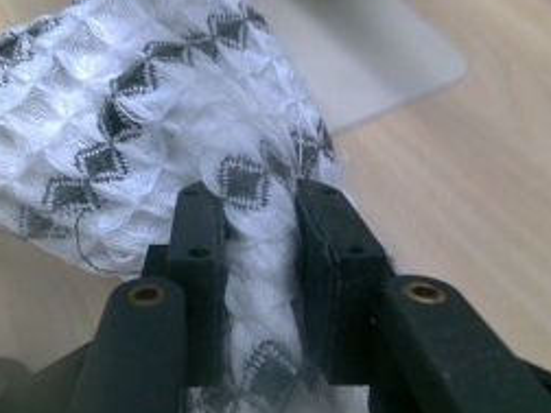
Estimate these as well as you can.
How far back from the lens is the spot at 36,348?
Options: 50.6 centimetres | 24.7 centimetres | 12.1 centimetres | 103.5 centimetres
12.1 centimetres
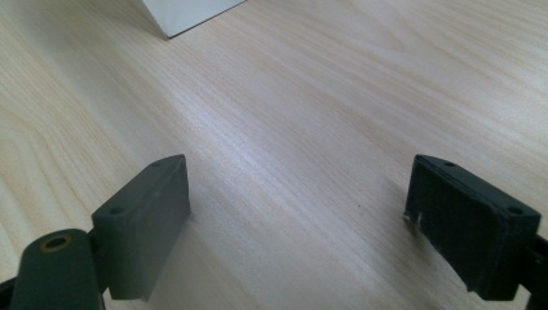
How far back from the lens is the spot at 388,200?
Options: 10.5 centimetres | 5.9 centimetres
10.5 centimetres
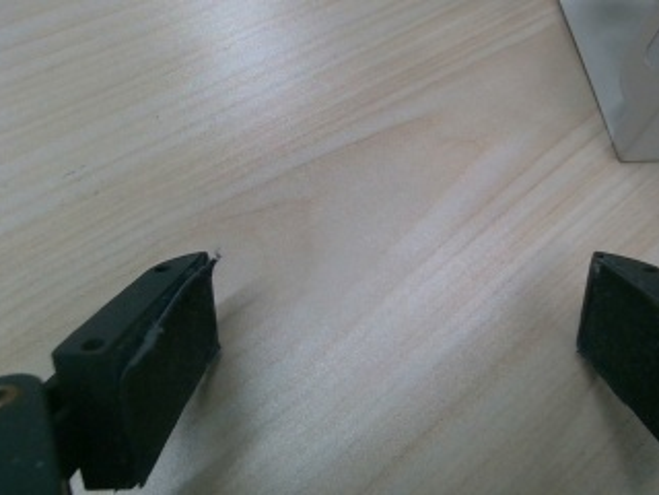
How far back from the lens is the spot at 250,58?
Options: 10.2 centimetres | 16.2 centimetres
16.2 centimetres
